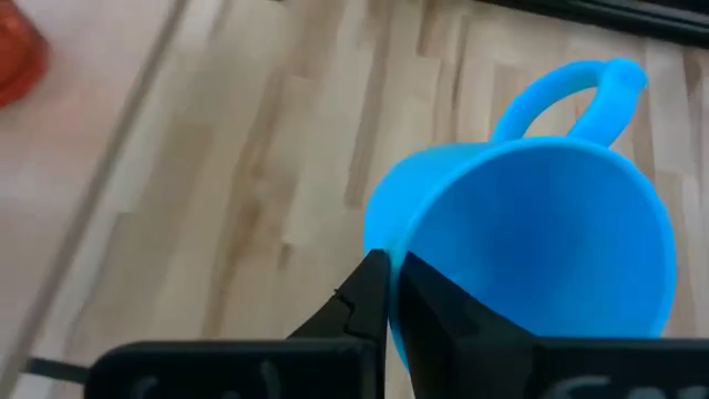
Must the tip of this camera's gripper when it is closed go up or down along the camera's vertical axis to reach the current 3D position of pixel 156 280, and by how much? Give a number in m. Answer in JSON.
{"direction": "down", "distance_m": 0.046}

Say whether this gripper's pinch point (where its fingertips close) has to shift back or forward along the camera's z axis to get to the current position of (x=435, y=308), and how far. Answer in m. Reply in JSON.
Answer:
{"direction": "back", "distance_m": 0.041}

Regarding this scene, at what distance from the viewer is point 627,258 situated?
0.12m

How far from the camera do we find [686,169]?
0.37m

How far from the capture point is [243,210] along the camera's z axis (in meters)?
0.32

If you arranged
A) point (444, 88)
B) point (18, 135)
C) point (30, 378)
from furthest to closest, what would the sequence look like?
point (444, 88) → point (30, 378) → point (18, 135)

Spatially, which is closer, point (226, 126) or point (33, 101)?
point (33, 101)

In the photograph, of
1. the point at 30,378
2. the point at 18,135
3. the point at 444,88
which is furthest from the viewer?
the point at 444,88

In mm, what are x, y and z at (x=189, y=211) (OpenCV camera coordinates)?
(-149, 6, 319)

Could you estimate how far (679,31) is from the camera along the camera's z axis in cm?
41.2

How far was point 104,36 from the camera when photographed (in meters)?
0.20

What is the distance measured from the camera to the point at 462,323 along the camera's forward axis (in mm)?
63

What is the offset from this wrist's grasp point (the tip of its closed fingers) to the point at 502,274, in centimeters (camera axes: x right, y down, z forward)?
(5.3, 1.2, 4.6)

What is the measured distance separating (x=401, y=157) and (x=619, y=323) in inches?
10.01

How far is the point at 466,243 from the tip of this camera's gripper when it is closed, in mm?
59

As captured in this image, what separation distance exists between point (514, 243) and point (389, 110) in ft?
0.80

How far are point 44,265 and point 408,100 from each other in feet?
1.03

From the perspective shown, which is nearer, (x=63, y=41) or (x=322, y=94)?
(x=63, y=41)

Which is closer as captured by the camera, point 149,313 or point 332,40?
point 149,313

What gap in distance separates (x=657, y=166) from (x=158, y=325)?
501 millimetres

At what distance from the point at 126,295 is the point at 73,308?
0.135 ft

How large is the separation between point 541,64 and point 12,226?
462 mm

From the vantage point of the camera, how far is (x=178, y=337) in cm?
28.8

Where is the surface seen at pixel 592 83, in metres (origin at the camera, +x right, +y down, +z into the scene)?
(0.085, -0.044, 0.129)

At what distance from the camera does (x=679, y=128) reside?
387 mm

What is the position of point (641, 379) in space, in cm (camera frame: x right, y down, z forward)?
(2.9, 1.8, 3.6)

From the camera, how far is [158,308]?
29.3 centimetres
